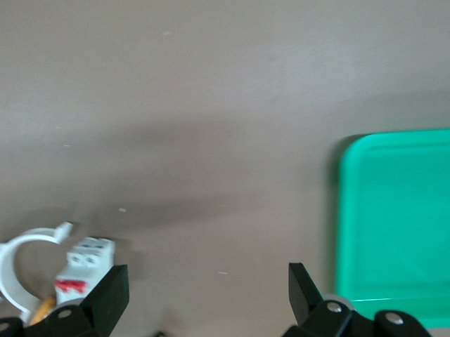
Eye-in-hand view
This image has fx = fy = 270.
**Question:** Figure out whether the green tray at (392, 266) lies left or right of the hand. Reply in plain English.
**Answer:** right

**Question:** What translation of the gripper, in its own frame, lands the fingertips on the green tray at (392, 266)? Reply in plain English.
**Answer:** The gripper should go 0.239 meters to the right, 0.095 meters down and 0.191 meters forward.

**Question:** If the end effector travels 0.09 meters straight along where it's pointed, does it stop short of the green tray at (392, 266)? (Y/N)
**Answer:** Y

